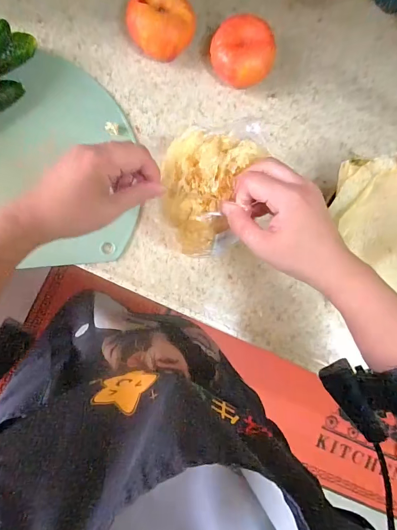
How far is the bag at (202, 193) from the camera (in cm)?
35.2
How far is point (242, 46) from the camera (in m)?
0.45
